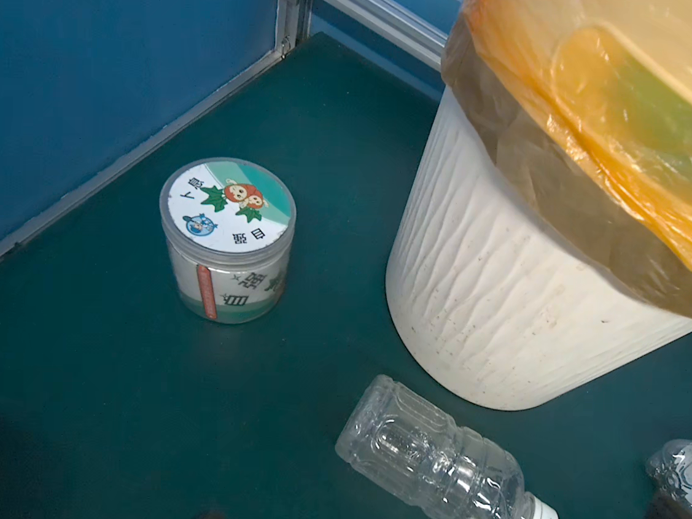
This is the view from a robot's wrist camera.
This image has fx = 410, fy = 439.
Q1. From this vantage point, how far off is pixel (291,314)?
a: 12.8 cm
b: 58.5 cm
c: 35.2 cm
d: 21.2 cm
A1. c: 35.2 cm

Q2. Depth to pixel (578,94), please.
a: 14.6 cm
b: 20.8 cm
A2. a: 14.6 cm

Q3. Tell me how far into the scene pixel (122,129) sits, measured from the camera.
a: 42.7 cm
b: 68.7 cm
A3. a: 42.7 cm

Q4. From pixel (578,94), how far is pixel (398,66)?
a: 44.6 cm
b: 84.6 cm
A4. a: 44.6 cm

Q5. Please report how much more distance separates the camera from pixel (398,66) than from pixel (634,91).
a: 29.7 cm
b: 42.3 cm
A5. b: 42.3 cm

